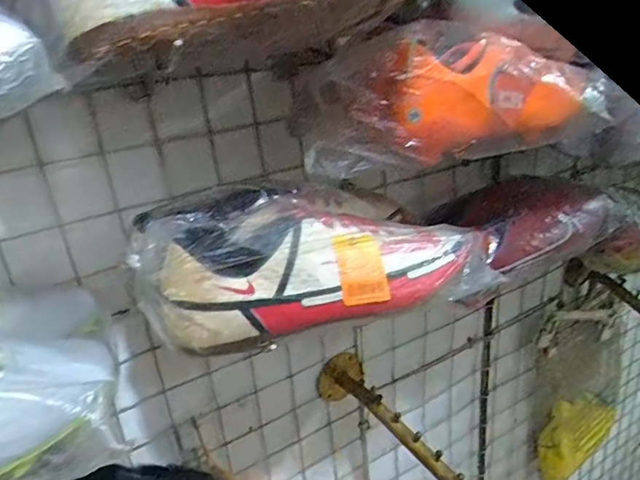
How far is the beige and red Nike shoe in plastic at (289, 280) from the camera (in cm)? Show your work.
Edge pixels: (145, 316), (477, 232)
Real span ≈ 28.2 cm
Span in pixels = sqrt((477 - 145)^2 + (316 - 232)^2) = 342 px
Focal length ≈ 500 px
Depth = focal length * real span / span in pixels = 500 * 28.2 / 342 = 41.2 cm
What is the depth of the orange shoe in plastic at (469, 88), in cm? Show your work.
Edge pixels: (292, 134), (601, 75)
Real span ≈ 28.0 cm
Span in pixels = sqrt((601 - 292)^2 + (134 - 75)^2) = 315 px
Depth = focal length * real span / span in pixels = 500 * 28.0 / 315 = 44.4 cm
